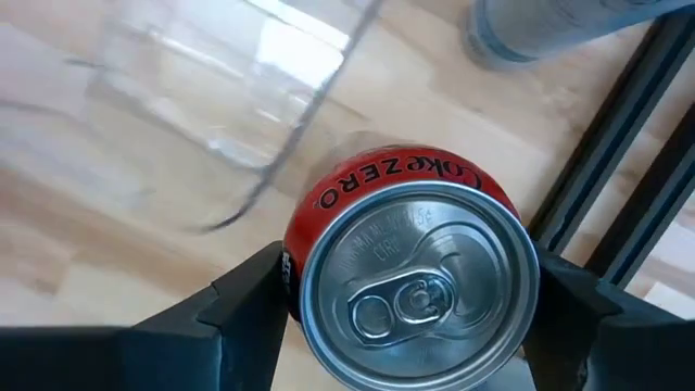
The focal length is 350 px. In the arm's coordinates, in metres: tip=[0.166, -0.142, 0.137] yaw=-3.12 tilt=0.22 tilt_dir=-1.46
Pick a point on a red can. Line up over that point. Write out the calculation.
Red can: at (418, 276)
Spot straight below the gripper: (387, 256)
Error right in the picture ≈ 0.005 m
Error up in the picture ≈ 0.004 m
Picture right, in the arm's axes = (cos(yaw), sin(yaw)) = (cos(-3.12), sin(-3.12)) = (-1.000, -0.022)
Picture up, in the arm's axes = (-sin(yaw), cos(yaw)) = (0.022, -1.000)
Move = error right * picture right + error up * picture up = 0.005 * (-1.000, -0.022) + 0.004 * (0.022, -1.000) = (-0.005, -0.004) m
Goal = tip + move = (0.166, -0.142) + (-0.005, -0.004) = (0.161, -0.146) m
Distance to move = sqrt((-0.005)^2 + (-0.004)^2) = 0.006 m
Lined up already (within 0.02 m)? 0.006 < 0.02, so yes
